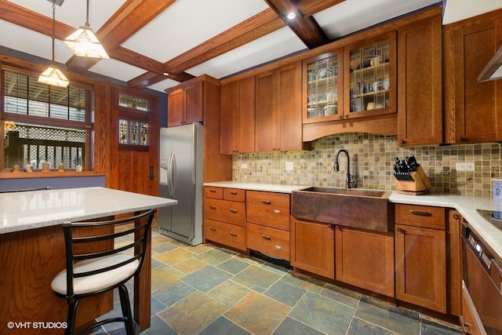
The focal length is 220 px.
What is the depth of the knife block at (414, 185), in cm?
195.4
